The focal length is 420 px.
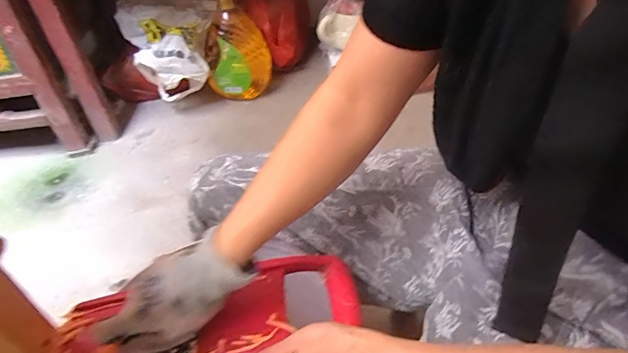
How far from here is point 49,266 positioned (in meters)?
0.943

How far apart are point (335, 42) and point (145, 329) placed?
41.70 inches

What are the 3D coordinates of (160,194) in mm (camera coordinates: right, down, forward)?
(-422, 47, 1116)

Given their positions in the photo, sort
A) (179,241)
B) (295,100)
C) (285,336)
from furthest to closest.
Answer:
(295,100), (179,241), (285,336)

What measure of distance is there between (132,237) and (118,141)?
41.7cm

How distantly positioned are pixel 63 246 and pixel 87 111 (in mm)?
412

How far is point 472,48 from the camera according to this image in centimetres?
25.8

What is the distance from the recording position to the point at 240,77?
1.313 m

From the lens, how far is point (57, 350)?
411 mm

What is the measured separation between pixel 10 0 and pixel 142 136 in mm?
492

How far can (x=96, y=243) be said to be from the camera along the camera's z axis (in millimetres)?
998

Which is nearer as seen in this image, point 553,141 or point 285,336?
point 553,141

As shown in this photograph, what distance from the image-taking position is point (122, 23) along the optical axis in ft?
4.137

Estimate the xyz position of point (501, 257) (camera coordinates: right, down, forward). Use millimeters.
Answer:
(160, 69, 371)

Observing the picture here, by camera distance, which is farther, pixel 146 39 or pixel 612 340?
pixel 146 39

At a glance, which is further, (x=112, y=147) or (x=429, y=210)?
(x=112, y=147)

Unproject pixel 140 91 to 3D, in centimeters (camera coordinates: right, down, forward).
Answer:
(-61.9, -30.5, 142.8)

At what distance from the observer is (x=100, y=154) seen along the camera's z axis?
124.1 centimetres

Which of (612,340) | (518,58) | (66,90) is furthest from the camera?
(66,90)

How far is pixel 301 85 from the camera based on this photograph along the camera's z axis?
142.8cm

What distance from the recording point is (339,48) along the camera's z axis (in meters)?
1.273

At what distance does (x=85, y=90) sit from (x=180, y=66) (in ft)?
0.909

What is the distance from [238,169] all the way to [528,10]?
34.9 centimetres
